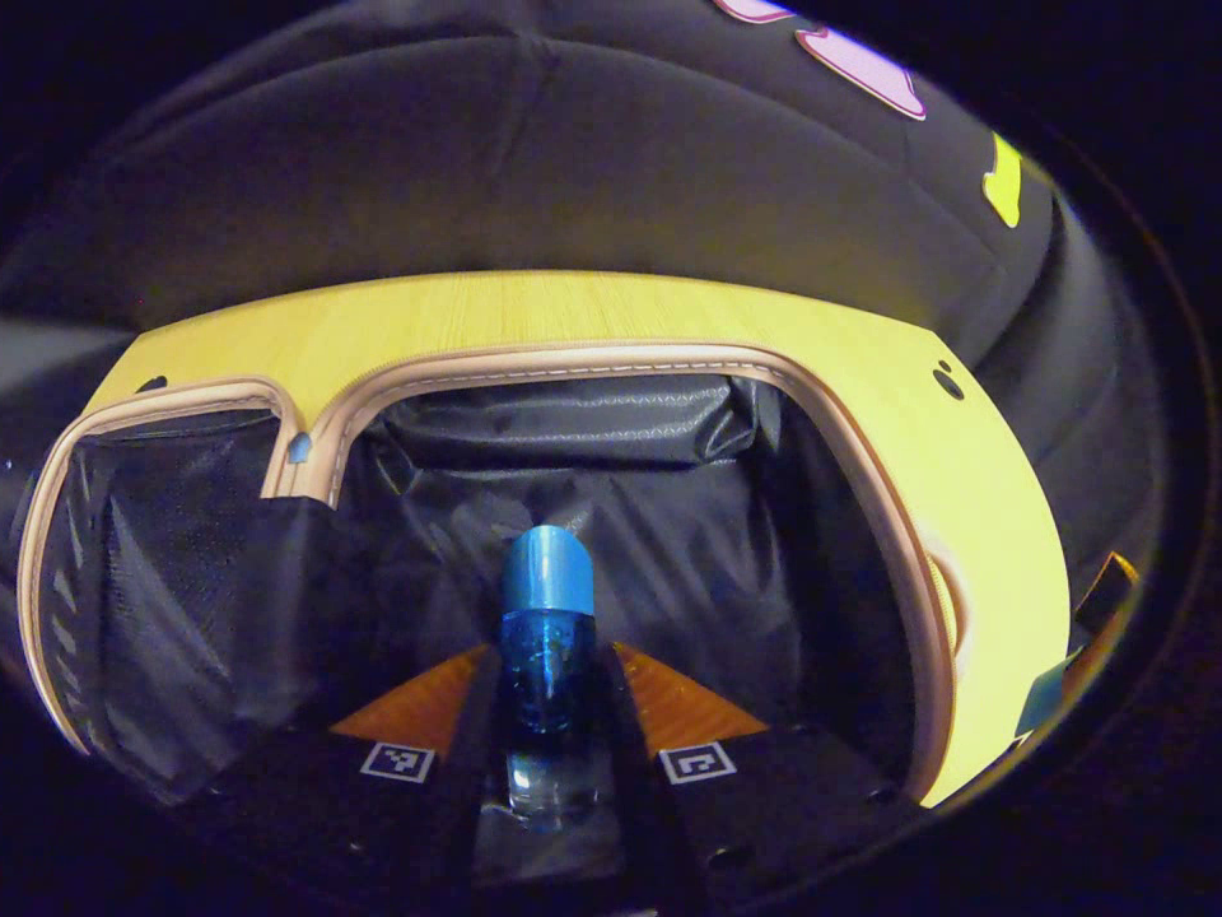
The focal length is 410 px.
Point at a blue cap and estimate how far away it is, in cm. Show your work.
Pixel: (549, 564)
Edge pixels: (504, 570), (592, 570)
Span in the image = 592 - 504 = 88 px
Real span ~ 3.4 cm
Distance = focal length * real span / span in the image = 410 * 3.4 / 88 = 15.8 cm
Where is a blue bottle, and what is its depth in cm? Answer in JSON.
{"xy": [549, 634], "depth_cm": 13.3}
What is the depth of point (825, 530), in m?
0.162
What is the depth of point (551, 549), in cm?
15.8
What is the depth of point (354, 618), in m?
0.122
